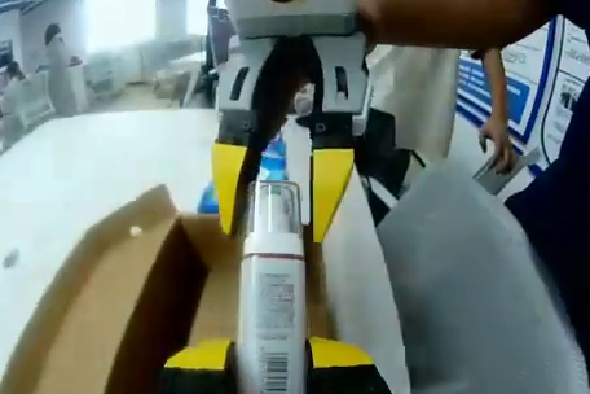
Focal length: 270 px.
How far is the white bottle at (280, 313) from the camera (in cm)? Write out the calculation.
Real size: about 2.7 cm
Edges: (239, 312), (306, 314)
Size in the image = sqrt((306 - 239)^2 + (314 - 312)^2) = 67 px
Distance = focal length * real size / size in the image = 270 * 2.7 / 67 = 10.9 cm
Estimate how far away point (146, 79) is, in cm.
393.1
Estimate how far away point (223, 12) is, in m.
0.796
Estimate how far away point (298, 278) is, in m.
0.112
